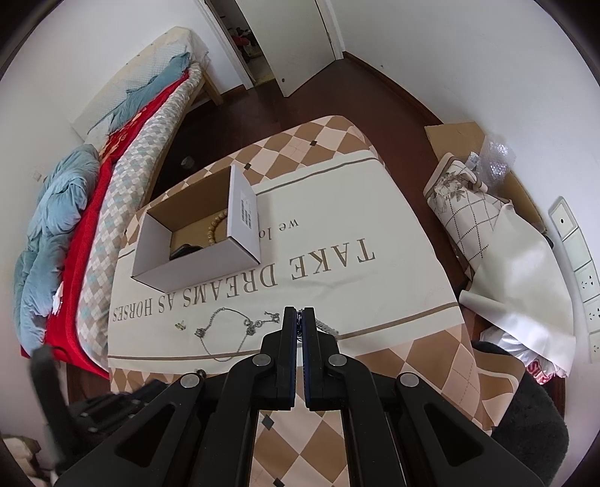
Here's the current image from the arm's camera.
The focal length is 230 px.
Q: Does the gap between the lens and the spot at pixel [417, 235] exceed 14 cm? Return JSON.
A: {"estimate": true}
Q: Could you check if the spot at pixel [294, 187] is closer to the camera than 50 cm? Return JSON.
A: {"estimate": true}
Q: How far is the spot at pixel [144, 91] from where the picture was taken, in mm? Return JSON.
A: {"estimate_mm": 1153}
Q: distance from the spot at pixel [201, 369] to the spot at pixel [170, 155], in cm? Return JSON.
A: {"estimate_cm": 186.3}
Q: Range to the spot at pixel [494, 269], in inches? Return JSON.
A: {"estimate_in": 15.1}
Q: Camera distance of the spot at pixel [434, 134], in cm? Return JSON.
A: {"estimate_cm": 54.3}
